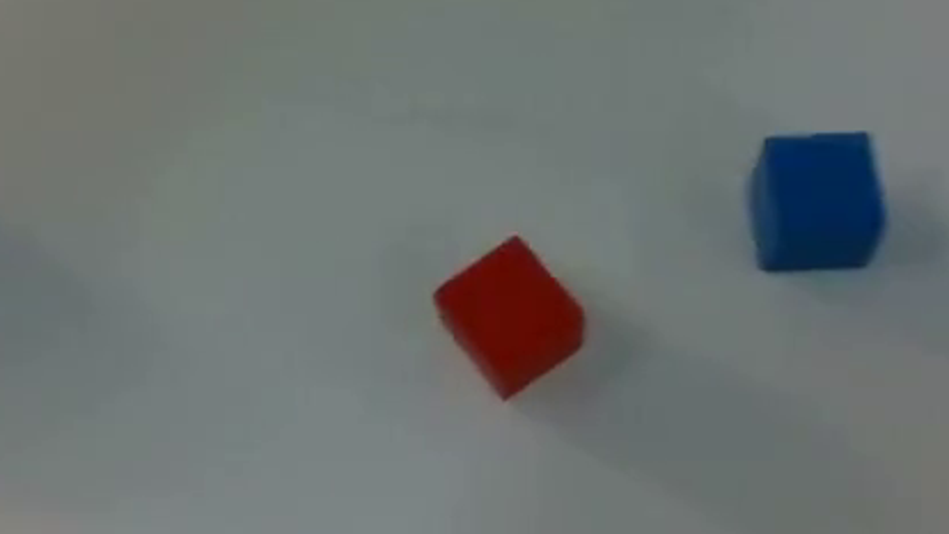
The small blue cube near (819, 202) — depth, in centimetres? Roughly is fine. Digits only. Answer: 37
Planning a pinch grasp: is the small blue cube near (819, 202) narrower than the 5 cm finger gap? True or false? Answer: true
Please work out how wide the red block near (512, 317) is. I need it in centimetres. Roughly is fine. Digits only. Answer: 3
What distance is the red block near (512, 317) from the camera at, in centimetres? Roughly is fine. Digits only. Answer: 37
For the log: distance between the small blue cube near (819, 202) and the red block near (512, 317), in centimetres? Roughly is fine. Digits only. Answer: 9
